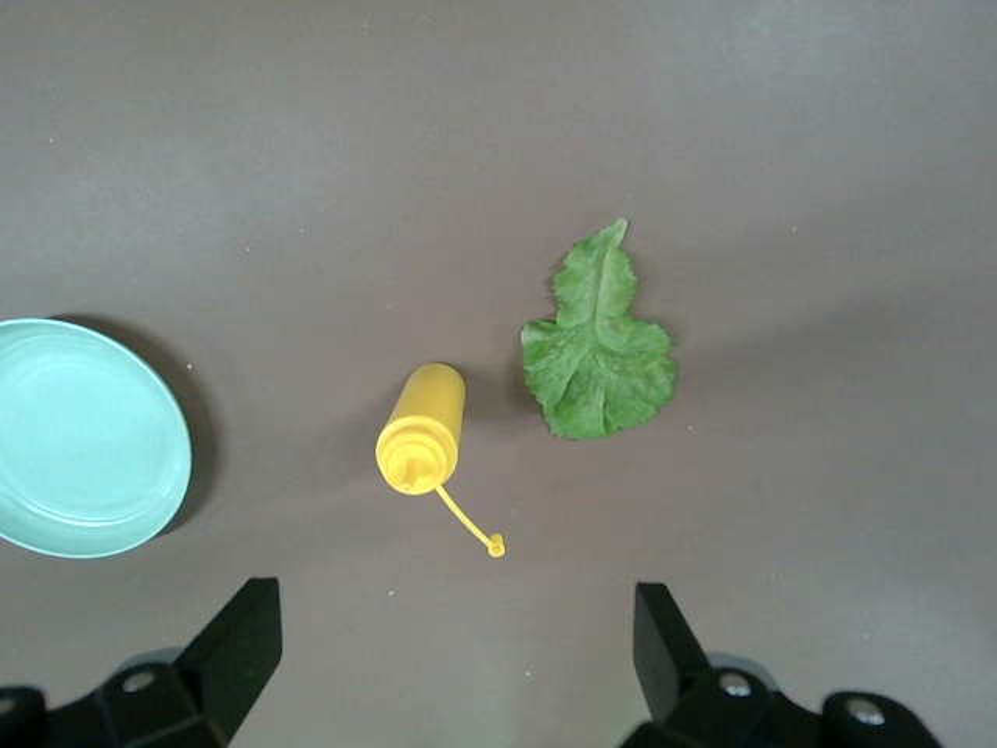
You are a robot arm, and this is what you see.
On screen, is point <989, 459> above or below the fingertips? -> Above.
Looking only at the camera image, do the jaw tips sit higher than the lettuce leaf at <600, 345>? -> No.
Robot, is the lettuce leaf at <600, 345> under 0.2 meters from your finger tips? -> No.
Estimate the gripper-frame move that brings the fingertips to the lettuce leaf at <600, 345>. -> 0.089 meters right; 0.049 meters up; 0.309 meters forward.
